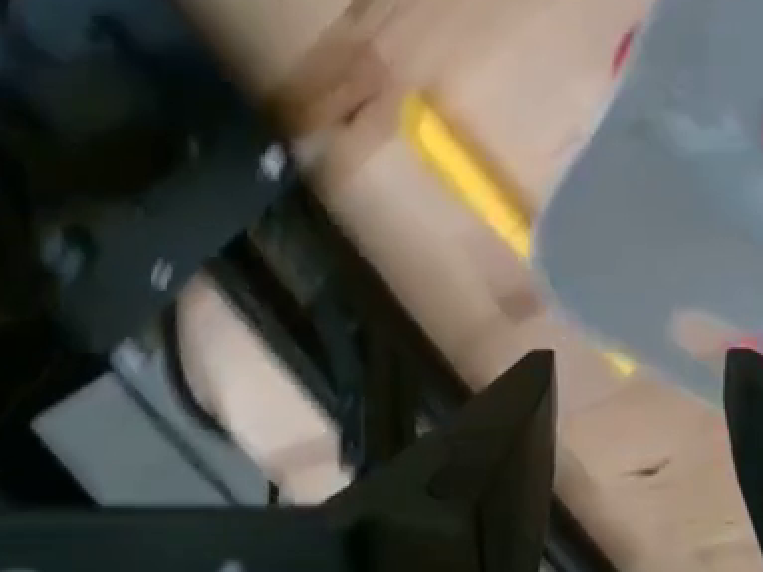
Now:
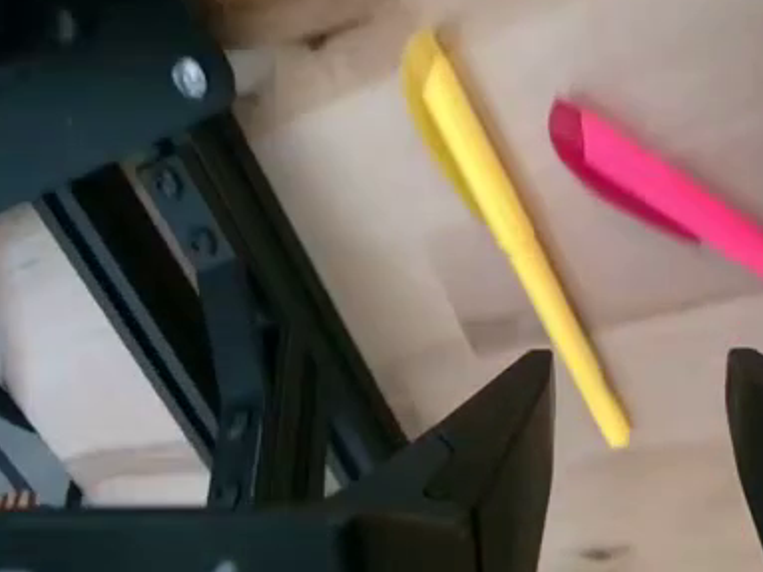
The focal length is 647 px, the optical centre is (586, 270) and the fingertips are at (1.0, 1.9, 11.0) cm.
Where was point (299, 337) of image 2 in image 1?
[381, 333]
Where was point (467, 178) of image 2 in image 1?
[463, 189]
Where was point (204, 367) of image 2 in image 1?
[328, 370]
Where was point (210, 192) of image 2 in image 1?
[301, 239]
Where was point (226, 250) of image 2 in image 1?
[319, 279]
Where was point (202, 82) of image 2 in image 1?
[277, 168]
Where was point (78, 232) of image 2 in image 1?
[232, 288]
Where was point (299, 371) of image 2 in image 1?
[385, 357]
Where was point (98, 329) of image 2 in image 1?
[260, 356]
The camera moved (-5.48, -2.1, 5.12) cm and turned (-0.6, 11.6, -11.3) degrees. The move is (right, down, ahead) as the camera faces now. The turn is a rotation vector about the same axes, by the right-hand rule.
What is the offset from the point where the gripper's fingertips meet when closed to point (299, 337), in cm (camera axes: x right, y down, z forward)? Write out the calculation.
In image 1: (381, 333)
Lens distortion: small
Without the rotation = (381, 333) rotated by (0.6, -11.6, 11.3) degrees = (217, 273)
Disparity in x = 217 - 299 = -82 px
Pixels from centre = 217 - 586 = -369 px
Depth = (focal length × move right - pixels from centre × move ahead) / disparity = (647 × (-5.48) - (-369) × 5.12) / (-82) = (-3545.56 - (-1889.28)) / (-82) = -1656.28 / (-82) = 20.2 cm
Right of the camera = (x - centre x) × depth / focal length = (299 - 586) × 20.2 / 647 = -9.0 cm
Down from the camera = (y - centre y) × depth / focal length = (337 - 270) × 20.2 / 647 = 2.1 cm
From the fingertips = (right, down, depth) - fingertips = (-9.0, 2.1, 20.2) - (1.0, 1.9, 11.0) = (-10.0, 0.2, 9.2) cm
Between the fingers? no
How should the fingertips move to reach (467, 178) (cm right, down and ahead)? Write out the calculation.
In image 1: (463, 189)
Lens distortion: small
Without the rotation = (463, 189) rotated by (0.6, -11.6, 11.3) degrees = (341, 140)
Disparity in x = 341 - 467 = -126 px
Pixels from centre = 341 - 586 = -245 px
Depth = (focal length × move right - pixels from centre × move ahead) / disparity = (647 × (-5.48) - (-245) × 5.12) / (-126) = (-3545.56 - (-1254.4)) / (-126) = -2291.16 / (-126) = 18.2 cm
Right of the camera = (x - centre x) × depth / focal length = (467 - 586) × 18.2 / 647 = -3.3 cm
Down from the camera = (y - centre y) × depth / focal length = (178 - 270) × 18.2 / 647 = -2.6 cm
From the fingertips = (right, down, depth) - fingertips = (-3.3, -2.6, 18.2) - (1.0, 1.9, 11.0) = (-4.3, -4.5, 7.2) cm
Between the fingers? no
